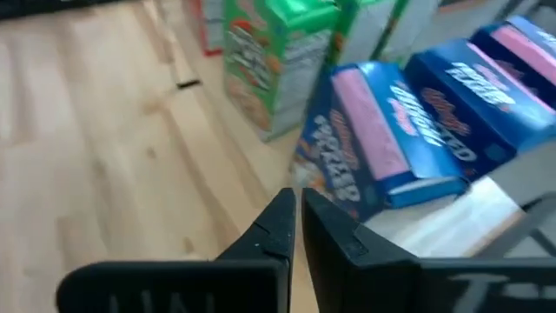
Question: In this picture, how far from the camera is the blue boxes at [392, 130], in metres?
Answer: 0.110

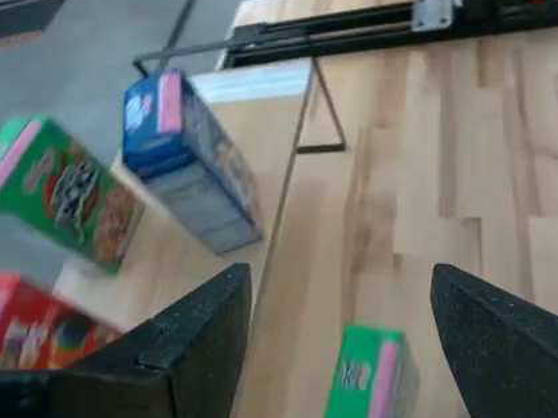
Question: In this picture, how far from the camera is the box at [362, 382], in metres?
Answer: 0.279

